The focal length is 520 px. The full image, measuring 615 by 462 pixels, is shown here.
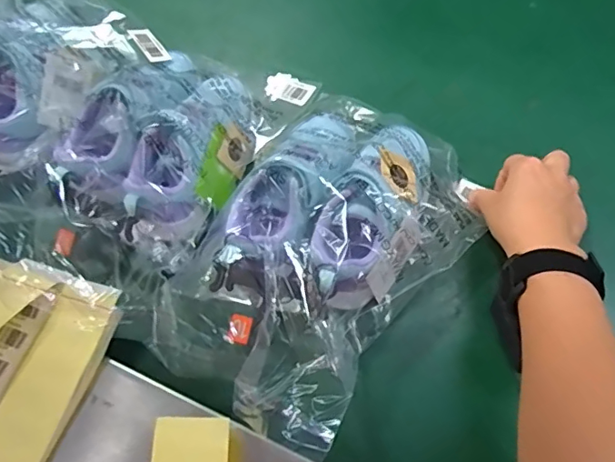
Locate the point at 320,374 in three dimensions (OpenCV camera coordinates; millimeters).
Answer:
(9, 98, 357)

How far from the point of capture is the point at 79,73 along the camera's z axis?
555mm

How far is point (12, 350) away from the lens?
43.8 centimetres

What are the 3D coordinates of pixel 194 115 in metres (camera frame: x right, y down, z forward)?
(-0.107, -0.111, 0.504)

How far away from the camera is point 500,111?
0.551 metres

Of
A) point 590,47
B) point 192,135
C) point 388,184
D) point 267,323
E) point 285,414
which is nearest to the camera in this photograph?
point 285,414

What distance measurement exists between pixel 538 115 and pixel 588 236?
0.144 metres

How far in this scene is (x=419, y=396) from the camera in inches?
16.52

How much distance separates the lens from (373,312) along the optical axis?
45.2cm

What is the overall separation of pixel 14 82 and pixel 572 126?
0.567 meters

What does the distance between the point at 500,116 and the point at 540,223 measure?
193 millimetres

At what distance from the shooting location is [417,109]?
1.891ft

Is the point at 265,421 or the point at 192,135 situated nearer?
the point at 265,421

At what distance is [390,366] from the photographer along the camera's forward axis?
43.3 cm

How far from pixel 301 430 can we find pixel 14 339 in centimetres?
26.4

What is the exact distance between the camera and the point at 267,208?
1.475ft

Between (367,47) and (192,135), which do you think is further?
(367,47)

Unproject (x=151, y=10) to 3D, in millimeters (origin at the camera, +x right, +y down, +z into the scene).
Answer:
(-214, -303, 731)

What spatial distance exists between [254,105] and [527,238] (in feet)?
0.958

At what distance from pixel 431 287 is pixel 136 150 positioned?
0.298 m

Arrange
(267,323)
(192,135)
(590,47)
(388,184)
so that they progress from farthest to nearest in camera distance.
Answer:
(590,47)
(192,135)
(388,184)
(267,323)

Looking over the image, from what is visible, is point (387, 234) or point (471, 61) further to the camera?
point (471, 61)

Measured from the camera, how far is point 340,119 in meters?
0.505
